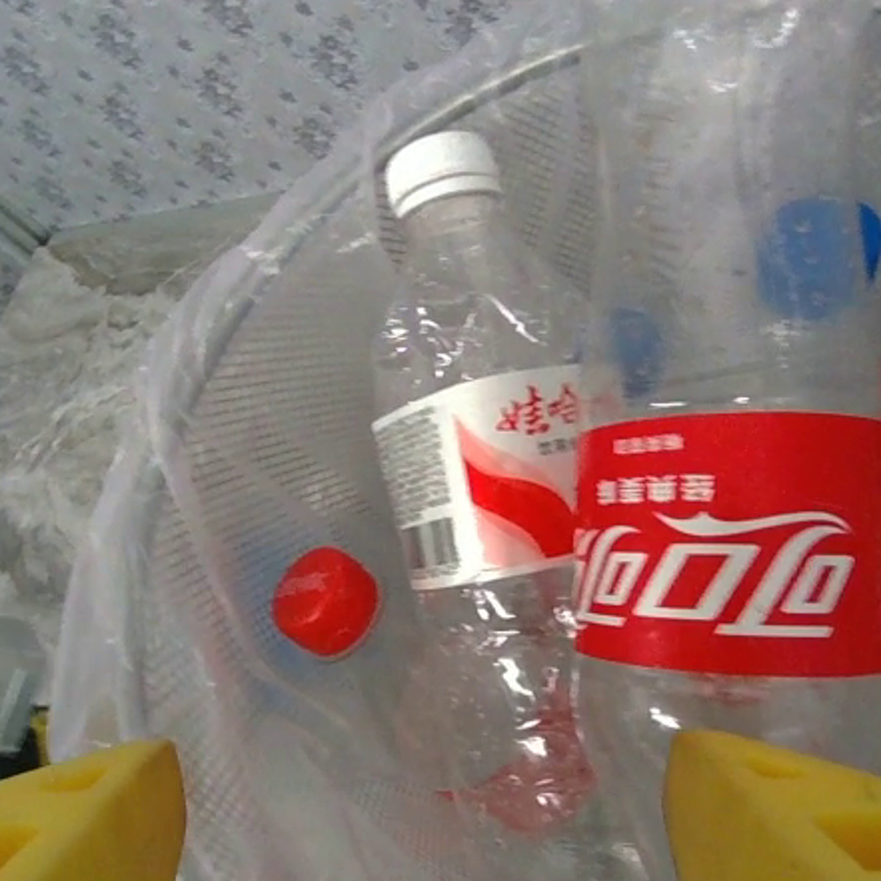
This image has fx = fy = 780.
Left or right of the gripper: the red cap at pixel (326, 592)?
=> I'd say left.
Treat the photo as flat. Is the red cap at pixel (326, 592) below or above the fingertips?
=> In the photo, the red cap at pixel (326, 592) is above the fingertips.
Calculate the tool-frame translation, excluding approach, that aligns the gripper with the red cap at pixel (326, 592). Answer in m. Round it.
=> It's 0.03 meters left and 0.05 meters down.
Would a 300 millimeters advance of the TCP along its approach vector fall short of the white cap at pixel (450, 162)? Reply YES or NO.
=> NO
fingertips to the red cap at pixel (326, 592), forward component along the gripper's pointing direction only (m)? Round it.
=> Close to 0.12 meters.
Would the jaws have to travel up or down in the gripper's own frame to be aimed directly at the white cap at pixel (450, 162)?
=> Move up.
